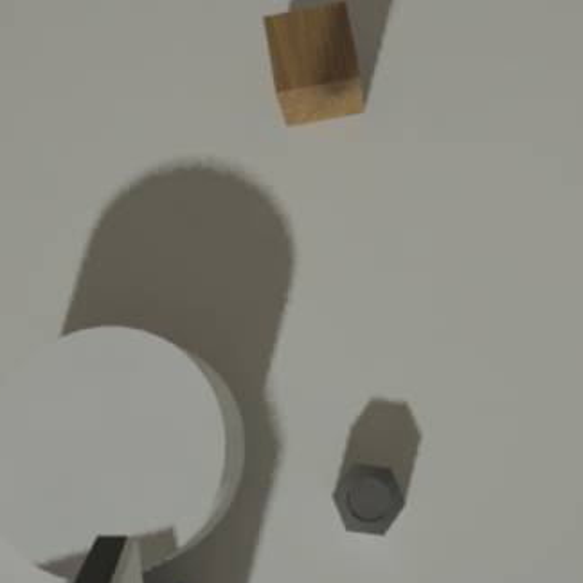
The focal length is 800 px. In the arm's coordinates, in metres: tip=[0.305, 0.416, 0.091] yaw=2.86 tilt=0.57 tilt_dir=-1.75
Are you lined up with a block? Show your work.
Block: pixel (313, 63)
Going straight down, the gripper lands at: (396, 533)
Error right in the image ≈ -0.018 m
Error up in the image ≈ 0.119 m
Image right, in the arm's axes = (cos(yaw), sin(yaw)) = (cos(2.86), sin(2.86)) = (-0.961, 0.278)
Image up, in the arm's axes = (-sin(yaw), cos(yaw)) = (-0.278, -0.961)
Move = error right × image right + error up × image up = -0.018 × (-0.961, 0.278) + 0.119 × (-0.278, -0.961) = (-0.016, -0.119) m
Target = tip + move = (0.305, 0.416) + (-0.016, -0.119) = (0.289, 0.297) m
Length of the move = √((-0.016)² + (-0.119)²) = 0.120 m
Lined up (within 0.02 m)? 0.120 ≥ 0.02, so no
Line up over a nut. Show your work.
Nut: pixel (351, 517)
Going straight down, the gripper lands at: (396, 533)
Error right in the image ≈ -0.011 m
Error up in the image ≈ 0.004 m
Image right, in the arm's axes = (cos(yaw), sin(yaw)) = (cos(2.86), sin(2.86)) = (-0.961, 0.278)
Image up, in the arm's axes = (-sin(yaw), cos(yaw)) = (-0.278, -0.961)
Move = error right × image right + error up × image up = -0.011 × (-0.961, 0.278) + 0.004 × (-0.278, -0.961) = (0.009, -0.007) m
Target = tip + move = (0.305, 0.416) + (0.009, -0.007) = (0.314, 0.409) m
Length of the move = √(0.009² + (-0.007)²) = 0.011 m
Lined up to begin with (within 0.02 m)? 0.011 < 0.02, so yes
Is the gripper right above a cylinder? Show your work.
Cylinder: pixel (110, 448)
Going straight down, the gripper lands at: (396, 533)
Error right in the image ≈ -0.066 m
Error up in the image ≈ 0.022 m
Image right, in the arm's axes = (cos(yaw), sin(yaw)) = (cos(2.86), sin(2.86)) = (-0.961, 0.278)
Image up, in the arm's axes = (-sin(yaw), cos(yaw)) = (-0.278, -0.961)
Move = error right × image right + error up × image up = -0.066 × (-0.961, 0.278) + 0.022 × (-0.278, -0.961) = (0.057, -0.039) m
Target = tip + move = (0.305, 0.416) + (0.057, -0.039) = (0.362, 0.377) m
Length of the move = √(0.057² + (-0.039)²) = 0.069 m
Lined up (within 0.02 m)? 0.069 ≥ 0.02, so no
